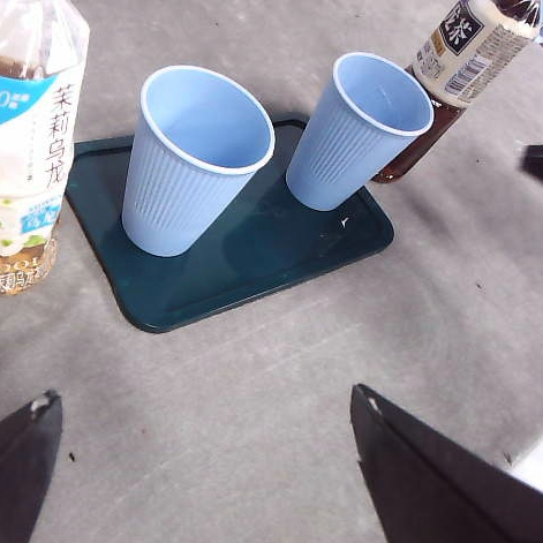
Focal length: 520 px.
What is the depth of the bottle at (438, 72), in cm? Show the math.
True size ≈ 5.9 cm
Endpoints: (418, 53), (470, 103)
Size in the image = √((470 - 418)² + (103 - 53)²) = 72 px
Distance from the camera = focal length × true size / size in the image = 520 × 5.9 / 72 = 42.6 cm
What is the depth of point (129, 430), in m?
0.312
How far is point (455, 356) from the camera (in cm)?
43.6
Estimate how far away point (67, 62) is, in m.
0.201
